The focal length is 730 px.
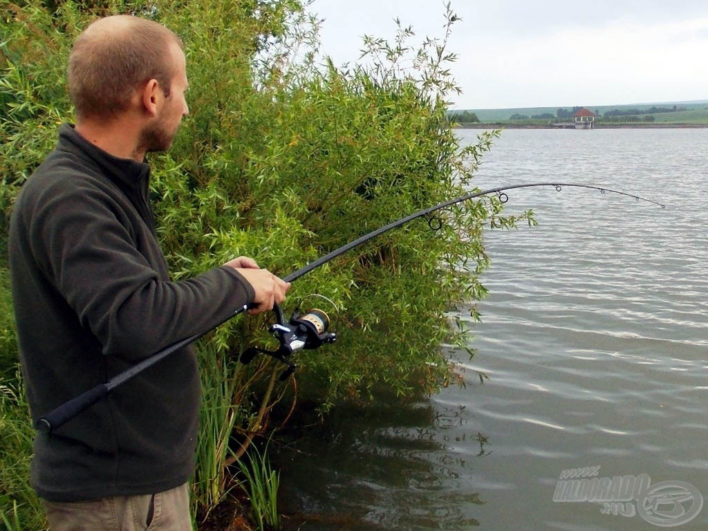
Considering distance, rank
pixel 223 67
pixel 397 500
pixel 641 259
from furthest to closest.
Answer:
1. pixel 641 259
2. pixel 397 500
3. pixel 223 67

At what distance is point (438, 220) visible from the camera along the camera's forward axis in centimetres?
495

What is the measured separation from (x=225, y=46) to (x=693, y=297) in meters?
8.06

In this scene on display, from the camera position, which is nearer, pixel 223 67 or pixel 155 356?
pixel 155 356

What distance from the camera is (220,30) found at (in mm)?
4543

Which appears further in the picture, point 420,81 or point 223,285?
point 420,81

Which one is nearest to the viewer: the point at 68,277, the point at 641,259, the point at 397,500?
the point at 68,277

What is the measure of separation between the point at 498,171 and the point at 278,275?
91.0 feet

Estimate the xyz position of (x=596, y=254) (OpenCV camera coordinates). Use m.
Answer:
(4.27, -0.20, 12.91)

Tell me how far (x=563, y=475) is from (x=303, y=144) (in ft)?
10.6

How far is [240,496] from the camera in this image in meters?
4.75

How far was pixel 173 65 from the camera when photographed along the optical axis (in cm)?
193

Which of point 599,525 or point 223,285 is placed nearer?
point 223,285

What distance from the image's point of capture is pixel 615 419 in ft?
21.3

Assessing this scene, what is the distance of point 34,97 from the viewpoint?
178 inches

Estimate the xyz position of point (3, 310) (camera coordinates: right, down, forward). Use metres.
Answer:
(-2.05, 0.27, 4.30)

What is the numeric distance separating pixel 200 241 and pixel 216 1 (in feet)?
5.21

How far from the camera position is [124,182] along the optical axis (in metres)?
1.95

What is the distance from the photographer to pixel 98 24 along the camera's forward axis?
187 cm

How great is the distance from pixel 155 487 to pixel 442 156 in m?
4.07

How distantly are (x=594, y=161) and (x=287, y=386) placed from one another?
34.5 m

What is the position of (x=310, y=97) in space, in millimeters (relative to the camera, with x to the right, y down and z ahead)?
(-270, -1053, 4590)

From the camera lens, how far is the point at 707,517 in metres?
5.02
